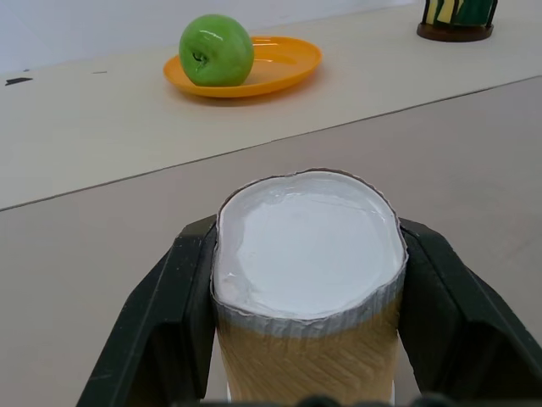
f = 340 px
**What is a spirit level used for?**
It is used to check whether a surface is perfectly horizontal or vertical.

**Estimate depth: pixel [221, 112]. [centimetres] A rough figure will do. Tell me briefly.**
Close to 33 cm.

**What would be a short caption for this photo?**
Gripper holding a white-topped cylinder near a plate of fruit

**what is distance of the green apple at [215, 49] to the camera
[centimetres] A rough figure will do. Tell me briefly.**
Roughly 33 cm.

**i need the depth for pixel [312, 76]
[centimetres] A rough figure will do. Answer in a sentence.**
The depth is 39 cm.

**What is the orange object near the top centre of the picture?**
It is a plate.

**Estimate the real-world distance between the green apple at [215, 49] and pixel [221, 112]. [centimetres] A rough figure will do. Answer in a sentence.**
They're about 6 cm apart.

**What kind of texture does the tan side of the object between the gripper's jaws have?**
Ridged, like corrugated cardboard

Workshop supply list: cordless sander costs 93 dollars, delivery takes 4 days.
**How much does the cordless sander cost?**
93 dollars

